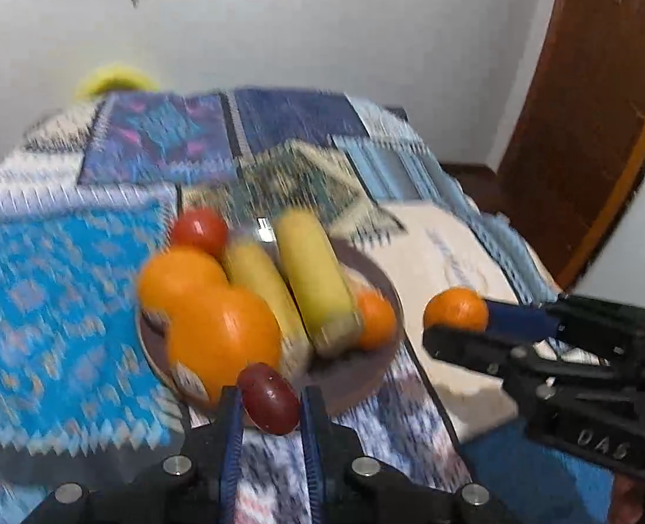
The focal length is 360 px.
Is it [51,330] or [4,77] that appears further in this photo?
[4,77]

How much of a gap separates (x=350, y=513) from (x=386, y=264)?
0.933 ft

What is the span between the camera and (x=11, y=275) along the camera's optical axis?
21.4cm

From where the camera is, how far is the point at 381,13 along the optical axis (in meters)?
1.197

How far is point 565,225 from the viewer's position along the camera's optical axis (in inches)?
65.58

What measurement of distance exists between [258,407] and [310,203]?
31.2 centimetres

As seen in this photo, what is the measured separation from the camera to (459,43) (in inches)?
56.06

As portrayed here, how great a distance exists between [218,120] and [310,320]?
1.346 ft

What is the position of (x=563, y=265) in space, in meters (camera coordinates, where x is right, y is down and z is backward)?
(1.349, -0.025, -1.685)

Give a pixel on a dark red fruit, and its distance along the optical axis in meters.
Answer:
(268, 398), 0.110 meters

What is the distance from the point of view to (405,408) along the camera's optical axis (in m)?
0.225

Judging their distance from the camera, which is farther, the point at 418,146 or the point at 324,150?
the point at 418,146

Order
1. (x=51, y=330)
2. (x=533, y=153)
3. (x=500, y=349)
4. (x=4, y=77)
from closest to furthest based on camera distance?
(x=500, y=349) < (x=51, y=330) < (x=4, y=77) < (x=533, y=153)

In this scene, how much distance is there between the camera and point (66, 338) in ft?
0.654

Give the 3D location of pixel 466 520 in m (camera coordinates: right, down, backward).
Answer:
(0.031, 0.050, -0.054)

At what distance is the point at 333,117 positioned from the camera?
0.542m

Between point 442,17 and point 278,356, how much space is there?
171.1cm

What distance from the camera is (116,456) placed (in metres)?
0.155
